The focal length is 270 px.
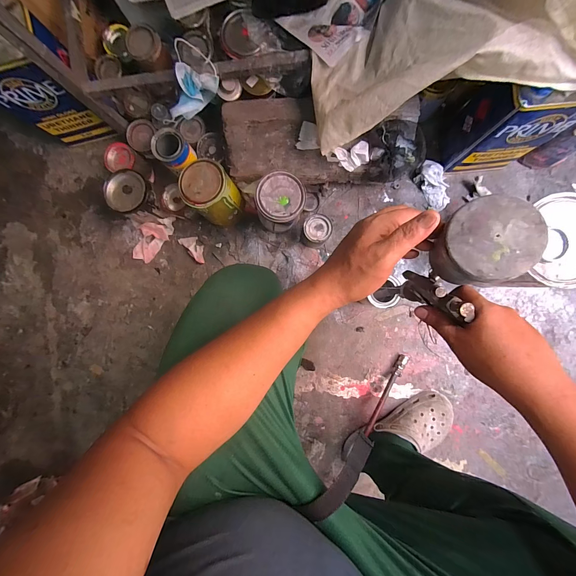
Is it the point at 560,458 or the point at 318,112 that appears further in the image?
the point at 318,112

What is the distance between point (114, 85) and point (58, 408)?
791mm

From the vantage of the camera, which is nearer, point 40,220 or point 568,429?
point 568,429

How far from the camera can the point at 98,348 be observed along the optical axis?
28.57 inches

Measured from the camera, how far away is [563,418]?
226mm

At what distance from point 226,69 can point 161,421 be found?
22.96 inches

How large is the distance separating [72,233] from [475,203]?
86.6cm

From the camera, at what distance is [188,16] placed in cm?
54.8

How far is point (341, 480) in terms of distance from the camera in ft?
1.06

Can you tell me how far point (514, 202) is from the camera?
24.3 centimetres

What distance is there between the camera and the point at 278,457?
32.4 cm

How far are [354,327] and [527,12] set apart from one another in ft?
2.04

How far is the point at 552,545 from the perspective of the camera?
0.26 m

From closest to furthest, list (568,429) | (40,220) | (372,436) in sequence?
(568,429) < (372,436) < (40,220)

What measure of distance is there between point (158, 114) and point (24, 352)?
71.4 centimetres

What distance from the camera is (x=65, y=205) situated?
0.70m

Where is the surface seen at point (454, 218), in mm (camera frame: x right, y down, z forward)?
(157, -65, 258)

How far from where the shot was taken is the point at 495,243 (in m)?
0.24

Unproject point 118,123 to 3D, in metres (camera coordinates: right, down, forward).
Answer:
(-0.381, -0.370, 0.616)

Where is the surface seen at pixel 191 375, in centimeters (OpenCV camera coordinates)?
(-9.5, 8.6, 26.9)

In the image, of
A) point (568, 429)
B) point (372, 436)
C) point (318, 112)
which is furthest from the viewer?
point (372, 436)

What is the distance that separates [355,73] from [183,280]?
57.9 centimetres

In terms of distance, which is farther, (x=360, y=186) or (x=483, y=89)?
(x=360, y=186)
